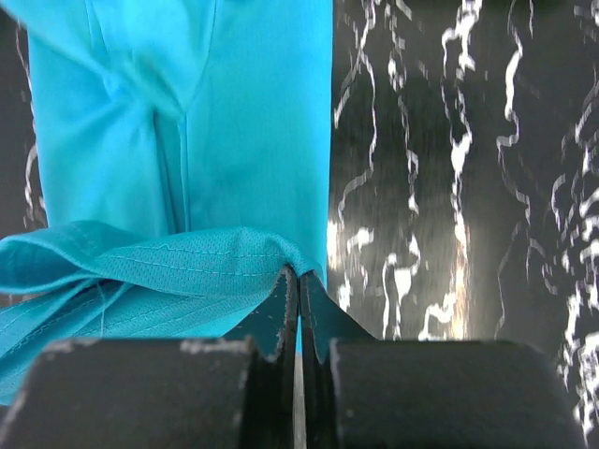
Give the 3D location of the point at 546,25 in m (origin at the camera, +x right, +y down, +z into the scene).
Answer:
(0.185, -0.155, 0.277)

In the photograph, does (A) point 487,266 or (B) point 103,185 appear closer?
(B) point 103,185

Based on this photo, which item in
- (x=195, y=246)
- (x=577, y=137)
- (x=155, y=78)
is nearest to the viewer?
(x=195, y=246)

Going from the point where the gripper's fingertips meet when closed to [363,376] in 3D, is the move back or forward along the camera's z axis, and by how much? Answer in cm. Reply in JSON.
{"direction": "back", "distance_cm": 11.7}

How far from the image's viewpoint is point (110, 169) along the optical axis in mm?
270

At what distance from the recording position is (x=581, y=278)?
0.971 feet

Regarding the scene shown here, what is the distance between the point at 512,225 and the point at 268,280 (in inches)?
9.30

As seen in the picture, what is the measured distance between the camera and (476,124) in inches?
11.13

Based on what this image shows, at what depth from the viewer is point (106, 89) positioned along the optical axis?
0.872 feet

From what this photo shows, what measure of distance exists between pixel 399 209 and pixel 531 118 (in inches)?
4.90

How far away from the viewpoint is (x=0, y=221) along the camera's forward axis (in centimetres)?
28.4

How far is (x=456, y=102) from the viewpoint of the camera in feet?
0.922

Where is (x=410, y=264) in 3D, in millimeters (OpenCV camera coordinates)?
(86, 29, 292)

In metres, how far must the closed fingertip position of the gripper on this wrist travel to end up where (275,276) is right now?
0.013

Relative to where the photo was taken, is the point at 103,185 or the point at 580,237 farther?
the point at 580,237

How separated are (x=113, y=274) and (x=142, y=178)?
0.486 feet

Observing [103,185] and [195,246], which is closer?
[195,246]

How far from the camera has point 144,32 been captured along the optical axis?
0.261m

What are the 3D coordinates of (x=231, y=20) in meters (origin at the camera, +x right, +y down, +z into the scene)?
(-0.051, -0.150, 0.261)

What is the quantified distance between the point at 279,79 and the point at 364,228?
0.425ft

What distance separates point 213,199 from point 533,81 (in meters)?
0.262

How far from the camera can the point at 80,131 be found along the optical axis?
0.267 m

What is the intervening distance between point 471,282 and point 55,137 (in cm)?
33.8

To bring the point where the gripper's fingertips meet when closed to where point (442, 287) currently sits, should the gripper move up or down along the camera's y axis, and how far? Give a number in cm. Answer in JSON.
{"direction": "down", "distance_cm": 2.8}

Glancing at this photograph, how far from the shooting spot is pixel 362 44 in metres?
0.276

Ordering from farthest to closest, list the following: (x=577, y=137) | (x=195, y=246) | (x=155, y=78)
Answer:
(x=577, y=137) > (x=155, y=78) > (x=195, y=246)

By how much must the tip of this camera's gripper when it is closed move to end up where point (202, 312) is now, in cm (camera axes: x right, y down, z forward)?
(-4.1, 1.7, 0.8)
